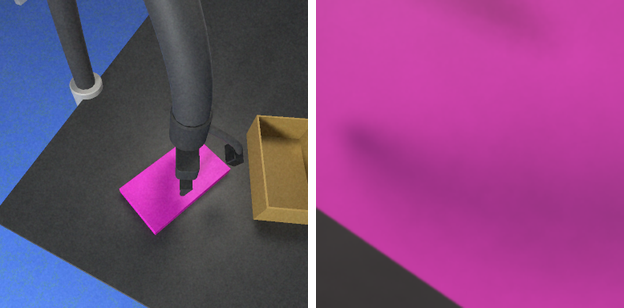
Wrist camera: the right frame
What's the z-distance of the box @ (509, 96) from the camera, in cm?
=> It's roughly 13.6 cm from the lens.
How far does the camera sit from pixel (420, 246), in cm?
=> That's 17.1 cm.
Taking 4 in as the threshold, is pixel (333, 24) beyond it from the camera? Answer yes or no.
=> yes
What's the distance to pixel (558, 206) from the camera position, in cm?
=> The camera is 15.4 cm from pixel (558, 206).
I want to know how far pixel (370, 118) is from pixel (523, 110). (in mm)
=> Just about 41 mm.
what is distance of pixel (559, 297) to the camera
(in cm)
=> About 17.6 cm.
